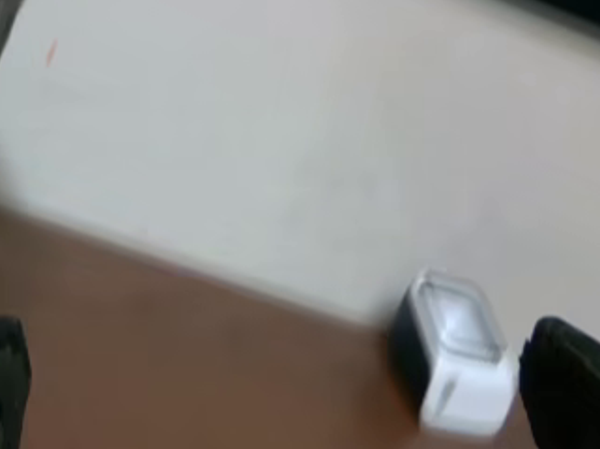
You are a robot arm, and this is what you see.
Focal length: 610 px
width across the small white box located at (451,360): 0.105 meters.
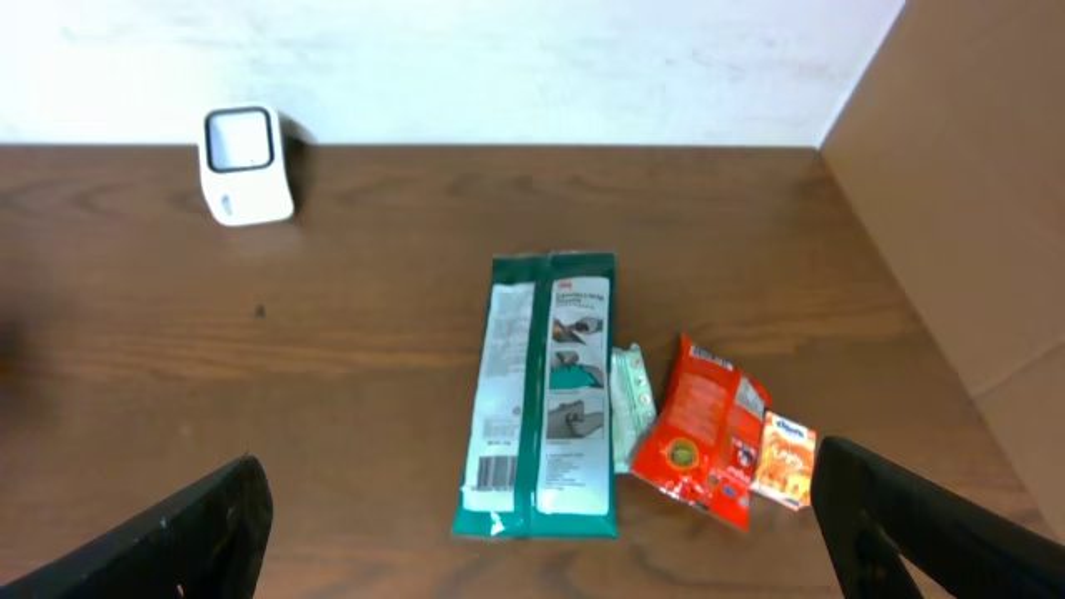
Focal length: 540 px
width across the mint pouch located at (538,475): 0.127 meters.
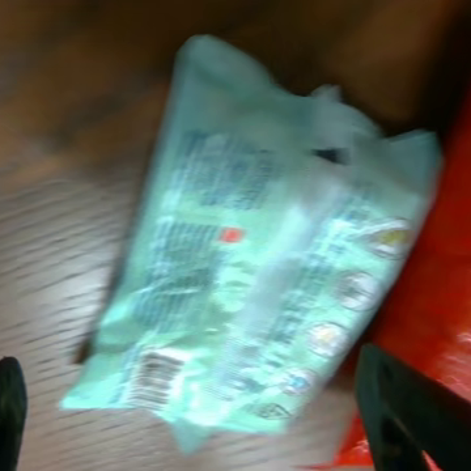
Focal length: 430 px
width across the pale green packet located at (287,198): 0.083 meters.
